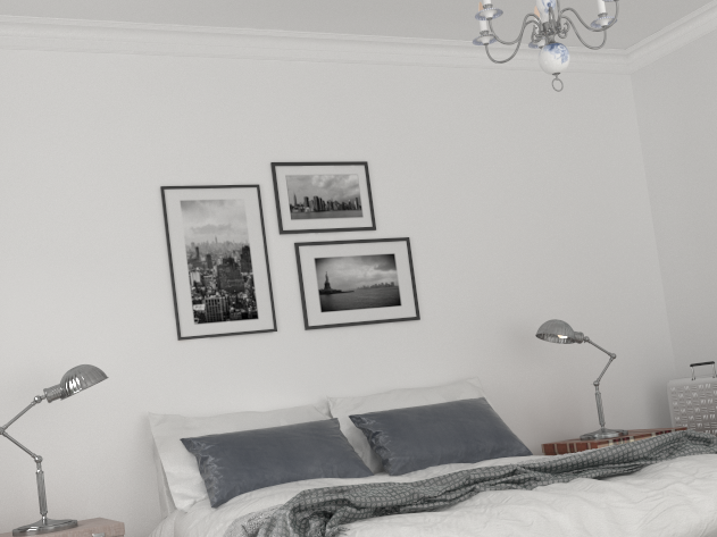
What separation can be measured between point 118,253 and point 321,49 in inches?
66.6

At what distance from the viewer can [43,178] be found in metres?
5.06

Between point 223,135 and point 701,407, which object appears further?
point 701,407

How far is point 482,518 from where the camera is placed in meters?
3.25

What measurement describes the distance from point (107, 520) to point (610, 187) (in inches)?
153

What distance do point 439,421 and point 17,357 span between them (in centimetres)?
209

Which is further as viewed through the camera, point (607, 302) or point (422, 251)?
point (607, 302)

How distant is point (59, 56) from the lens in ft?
17.1

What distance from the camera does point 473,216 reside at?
20.1 feet

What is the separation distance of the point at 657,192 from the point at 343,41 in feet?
7.72

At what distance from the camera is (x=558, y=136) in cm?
650

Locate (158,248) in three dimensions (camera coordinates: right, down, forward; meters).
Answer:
(-1.03, -0.10, 5.25)

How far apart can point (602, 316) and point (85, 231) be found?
128 inches

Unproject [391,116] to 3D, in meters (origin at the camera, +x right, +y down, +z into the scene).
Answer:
(0.20, -0.89, 5.99)

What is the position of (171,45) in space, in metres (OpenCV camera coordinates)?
(-1.00, -1.18, 5.45)

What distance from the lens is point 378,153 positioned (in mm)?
5910

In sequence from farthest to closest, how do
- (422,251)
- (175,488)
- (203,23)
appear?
(422,251), (203,23), (175,488)

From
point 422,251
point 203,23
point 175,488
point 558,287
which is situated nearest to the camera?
point 175,488

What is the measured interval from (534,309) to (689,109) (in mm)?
1617

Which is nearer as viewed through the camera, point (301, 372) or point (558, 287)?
point (301, 372)

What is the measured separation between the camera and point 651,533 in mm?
3348

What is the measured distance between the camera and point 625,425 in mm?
6338

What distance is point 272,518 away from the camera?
3.53 metres
